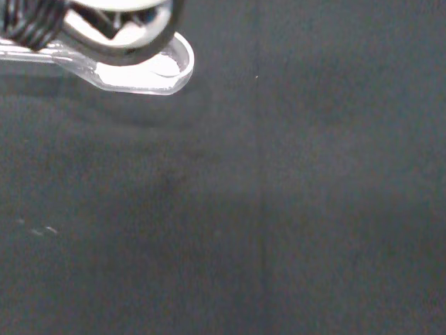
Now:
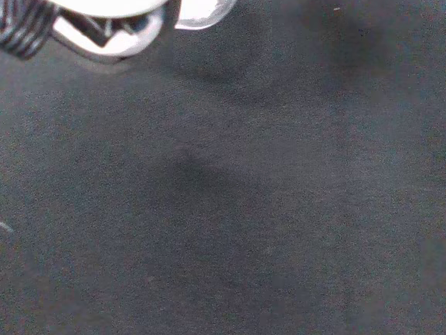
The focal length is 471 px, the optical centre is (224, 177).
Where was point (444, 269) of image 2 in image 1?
[320, 238]
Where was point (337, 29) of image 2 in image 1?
[257, 92]
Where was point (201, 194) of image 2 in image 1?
[174, 202]
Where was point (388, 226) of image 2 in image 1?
[288, 215]
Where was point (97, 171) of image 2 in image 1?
[107, 191]
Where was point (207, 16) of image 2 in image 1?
[172, 86]
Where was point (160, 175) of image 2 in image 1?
[148, 191]
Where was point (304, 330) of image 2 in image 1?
[239, 278]
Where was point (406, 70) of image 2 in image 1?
[300, 118]
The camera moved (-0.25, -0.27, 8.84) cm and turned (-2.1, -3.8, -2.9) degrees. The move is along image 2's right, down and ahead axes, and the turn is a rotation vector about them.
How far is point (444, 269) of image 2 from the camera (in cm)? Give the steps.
In image 1: (320, 238)
Lens distortion: small
With the camera's turn undone = (320, 238) rotated by (2.1, 3.8, 2.9) degrees = (350, 227)
Shift in x = 350 - 444 = -94 px
Pixels from centre = 350 - 224 = 126 px
Depth = (focal length * move right - pixels from centre * move ahead) / shift = (471 * (-0.25) - 126 * 8.84) / (-94) = (-117.75 - 1113.84) / (-94) = -1231.59 / (-94) = 13.1 cm
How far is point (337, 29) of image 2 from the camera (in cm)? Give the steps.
In image 1: (257, 92)
Lens distortion: small
With the camera's turn undone = (257, 92) rotated by (2.1, 3.8, 2.9) degrees = (294, 76)
Shift in y = 76 - 29 = 47 px
Pixels from centre = 76 - 177 = -101 px
Depth = (focal length * move down - pixels from centre * move ahead) / shift = (471 * (-0.27) - (-101) * 8.84) / 47 = (-127.17 - (-892.84)) / 47 = 765.67 / 47 = 16.3 cm
